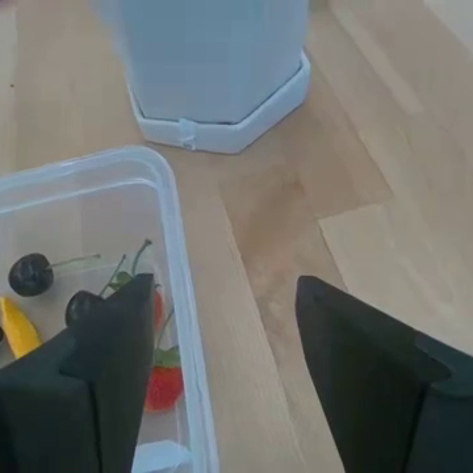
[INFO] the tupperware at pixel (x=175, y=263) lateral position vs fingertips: Left by 1.4 centimetres
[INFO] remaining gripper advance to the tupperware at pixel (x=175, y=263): 5.3 centimetres
